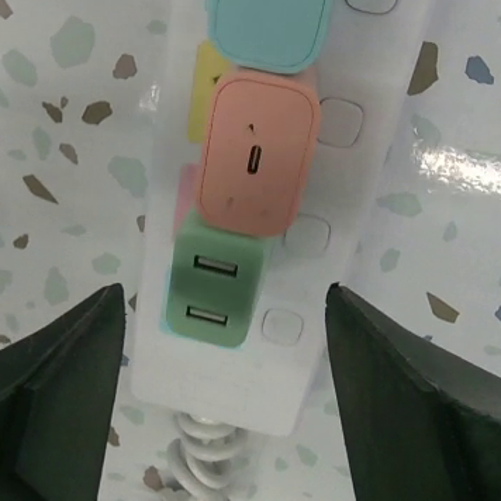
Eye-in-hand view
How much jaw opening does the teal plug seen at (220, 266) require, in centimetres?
about 2.5 cm

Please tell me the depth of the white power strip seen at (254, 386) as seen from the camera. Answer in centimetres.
about 23.4 cm

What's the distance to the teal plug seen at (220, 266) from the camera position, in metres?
about 0.157 m

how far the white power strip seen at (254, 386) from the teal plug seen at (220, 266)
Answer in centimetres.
about 9.5 cm

